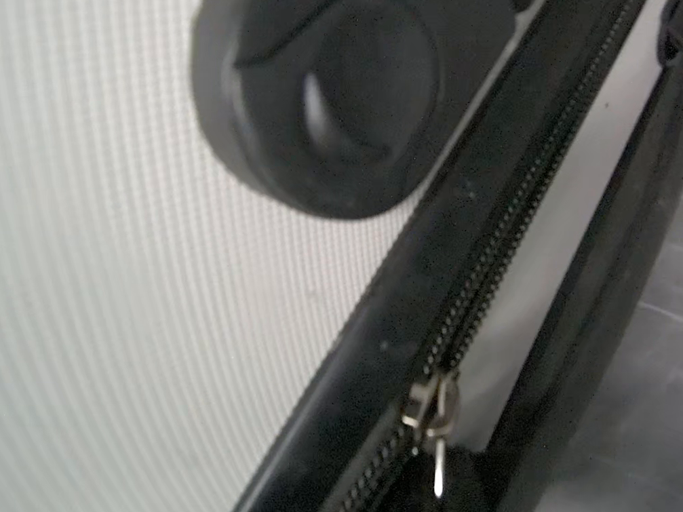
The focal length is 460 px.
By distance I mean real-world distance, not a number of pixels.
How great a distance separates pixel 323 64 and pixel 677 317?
0.157m

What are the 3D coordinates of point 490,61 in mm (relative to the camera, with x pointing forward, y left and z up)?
(70, -25, 30)

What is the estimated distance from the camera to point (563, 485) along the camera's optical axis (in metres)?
0.151

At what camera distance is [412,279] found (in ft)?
0.266

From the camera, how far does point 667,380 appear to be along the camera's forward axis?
0.141m

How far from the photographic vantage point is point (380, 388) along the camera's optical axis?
0.083 metres

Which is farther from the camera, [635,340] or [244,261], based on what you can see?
[635,340]

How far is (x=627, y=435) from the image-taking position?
14.3 cm

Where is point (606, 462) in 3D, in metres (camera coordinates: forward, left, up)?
(0.145, -0.090, -0.065)

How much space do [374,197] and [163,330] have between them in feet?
0.113

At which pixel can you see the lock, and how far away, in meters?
(353,65), 0.059 meters

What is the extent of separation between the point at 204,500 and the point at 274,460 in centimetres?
1.1

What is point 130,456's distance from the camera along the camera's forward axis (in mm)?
76

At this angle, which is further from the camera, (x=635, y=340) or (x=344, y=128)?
(x=635, y=340)

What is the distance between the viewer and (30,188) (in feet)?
0.193

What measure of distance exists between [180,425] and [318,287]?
0.090 feet

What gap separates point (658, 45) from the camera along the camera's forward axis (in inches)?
3.91

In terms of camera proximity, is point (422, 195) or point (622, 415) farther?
point (622, 415)
